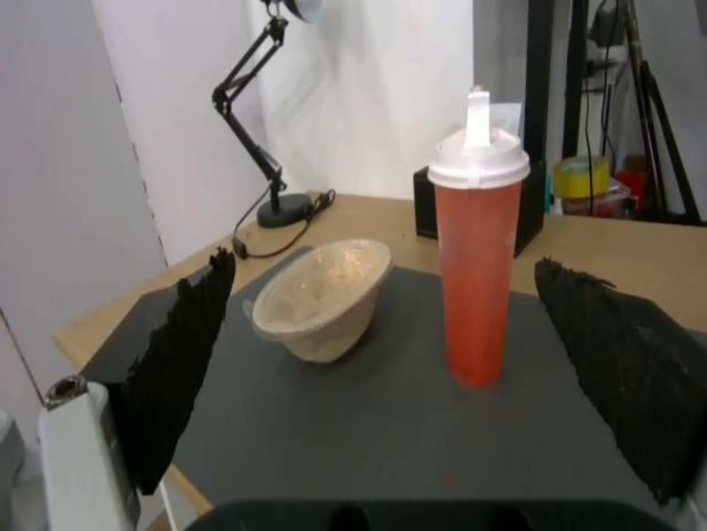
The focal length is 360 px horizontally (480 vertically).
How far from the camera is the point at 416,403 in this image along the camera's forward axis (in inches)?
14.72

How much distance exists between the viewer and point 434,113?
2.666 feet

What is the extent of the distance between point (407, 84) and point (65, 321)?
3.440 feet

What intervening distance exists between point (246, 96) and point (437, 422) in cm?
103.9

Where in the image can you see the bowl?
[321,302]

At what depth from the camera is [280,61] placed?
107.0cm

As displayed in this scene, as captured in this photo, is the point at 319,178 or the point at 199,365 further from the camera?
the point at 319,178

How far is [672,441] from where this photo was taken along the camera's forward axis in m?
0.076

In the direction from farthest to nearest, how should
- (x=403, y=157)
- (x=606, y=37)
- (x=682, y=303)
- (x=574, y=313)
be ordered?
(x=606, y=37) > (x=403, y=157) > (x=682, y=303) > (x=574, y=313)

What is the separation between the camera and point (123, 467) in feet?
0.224

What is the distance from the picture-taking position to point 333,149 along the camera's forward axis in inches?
40.58

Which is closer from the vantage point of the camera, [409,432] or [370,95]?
[409,432]

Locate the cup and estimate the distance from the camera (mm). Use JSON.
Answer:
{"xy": [478, 281], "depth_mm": 327}

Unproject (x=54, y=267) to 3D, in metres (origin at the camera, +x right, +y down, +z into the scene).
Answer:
(-0.819, 0.003, 0.963)

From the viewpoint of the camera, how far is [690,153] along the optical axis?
2.352m

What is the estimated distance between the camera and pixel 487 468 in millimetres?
310

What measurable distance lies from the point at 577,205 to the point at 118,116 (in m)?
1.283

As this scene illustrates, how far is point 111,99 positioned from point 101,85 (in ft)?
0.107

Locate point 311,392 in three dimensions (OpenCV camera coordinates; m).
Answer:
(-0.049, 0.109, 0.407)
